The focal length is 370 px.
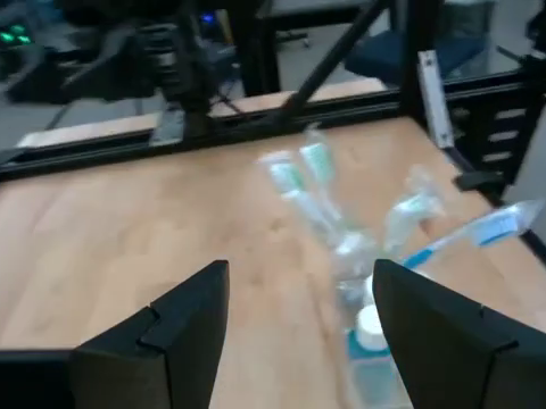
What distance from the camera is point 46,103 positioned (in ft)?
1.07

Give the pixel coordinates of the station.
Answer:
(361, 261)

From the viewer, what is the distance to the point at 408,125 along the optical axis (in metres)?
0.61

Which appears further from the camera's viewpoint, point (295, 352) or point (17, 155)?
point (17, 155)

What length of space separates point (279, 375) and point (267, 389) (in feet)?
0.05

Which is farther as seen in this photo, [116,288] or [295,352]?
[116,288]

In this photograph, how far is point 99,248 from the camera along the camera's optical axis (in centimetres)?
46.9

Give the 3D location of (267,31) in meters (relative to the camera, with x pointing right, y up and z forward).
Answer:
(-0.016, 0.497, 1.056)

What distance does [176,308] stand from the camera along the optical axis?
0.238 feet

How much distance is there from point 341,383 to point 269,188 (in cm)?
28.8

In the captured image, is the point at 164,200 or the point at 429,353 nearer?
the point at 429,353

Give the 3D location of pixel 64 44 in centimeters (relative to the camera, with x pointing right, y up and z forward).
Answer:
(-19.6, 15.0, 33.9)

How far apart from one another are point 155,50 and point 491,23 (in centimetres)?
162.5

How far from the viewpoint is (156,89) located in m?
0.34

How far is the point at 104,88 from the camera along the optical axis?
300mm

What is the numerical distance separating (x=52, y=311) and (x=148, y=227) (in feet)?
0.48

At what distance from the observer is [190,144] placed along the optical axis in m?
0.63

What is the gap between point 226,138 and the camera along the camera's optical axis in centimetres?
63.0
